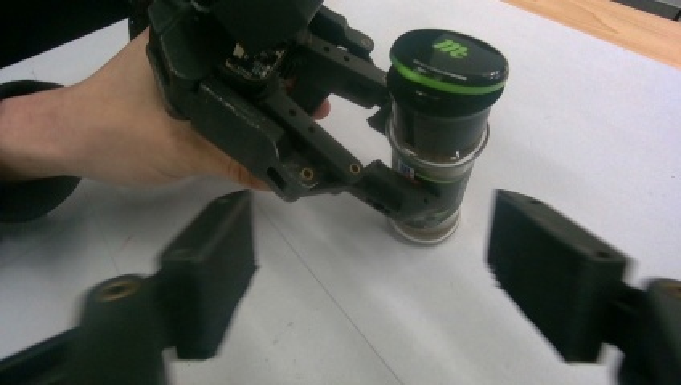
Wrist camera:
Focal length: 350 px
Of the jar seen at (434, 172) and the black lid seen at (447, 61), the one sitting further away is the jar.
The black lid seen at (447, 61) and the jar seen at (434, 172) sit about five centimetres from each other.
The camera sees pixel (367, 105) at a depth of eighteen centimetres.
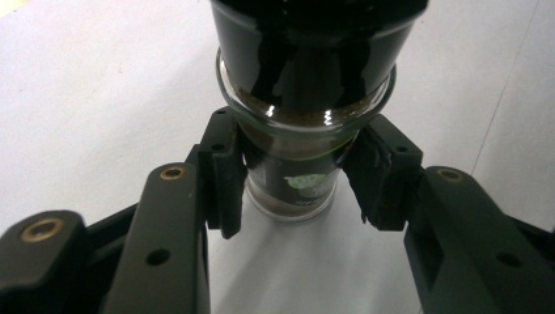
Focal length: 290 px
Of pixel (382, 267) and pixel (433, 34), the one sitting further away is pixel (433, 34).
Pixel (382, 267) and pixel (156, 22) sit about twenty centimetres from each other.
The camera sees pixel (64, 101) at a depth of sixteen centimetres.
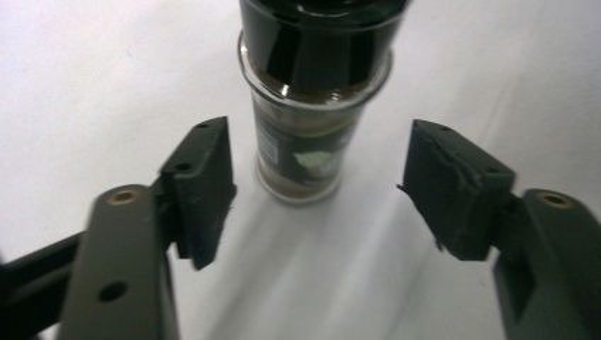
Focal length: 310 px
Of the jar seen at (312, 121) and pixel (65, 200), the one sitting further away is pixel (65, 200).
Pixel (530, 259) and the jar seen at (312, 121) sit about six centimetres from each other.
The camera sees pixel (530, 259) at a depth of six centimetres.
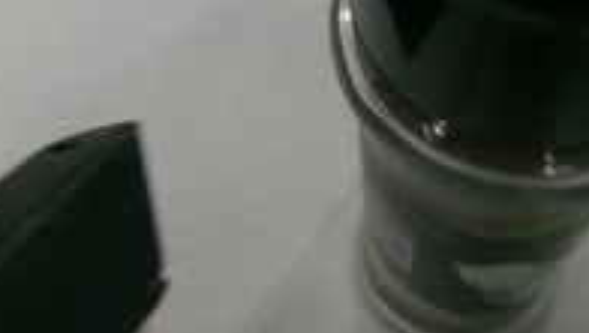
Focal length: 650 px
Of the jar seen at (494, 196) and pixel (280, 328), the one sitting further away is pixel (280, 328).
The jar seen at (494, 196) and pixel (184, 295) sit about nine centimetres from each other.
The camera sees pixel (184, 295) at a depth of fourteen centimetres.
